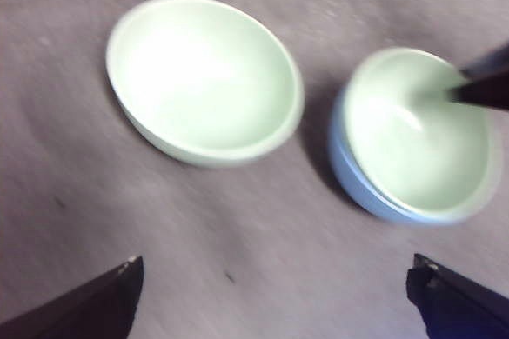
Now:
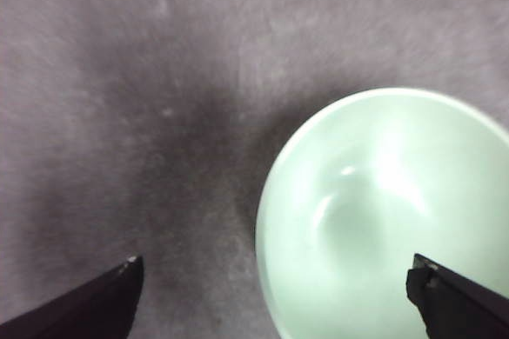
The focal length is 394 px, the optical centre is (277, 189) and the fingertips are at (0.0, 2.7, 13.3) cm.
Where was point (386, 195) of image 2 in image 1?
[198, 74]
